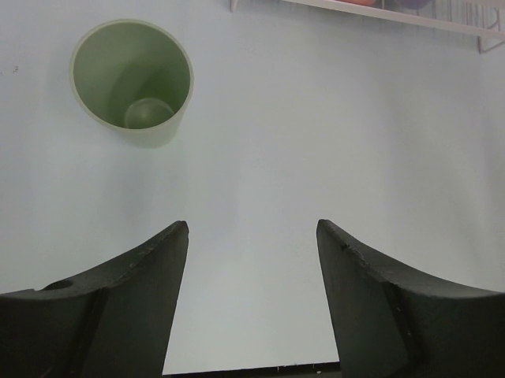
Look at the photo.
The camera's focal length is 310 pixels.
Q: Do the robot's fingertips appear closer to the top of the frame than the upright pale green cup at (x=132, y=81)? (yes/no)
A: No.
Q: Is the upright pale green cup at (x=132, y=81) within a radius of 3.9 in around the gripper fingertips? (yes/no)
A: No.
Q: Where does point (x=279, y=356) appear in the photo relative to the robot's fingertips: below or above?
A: Below.
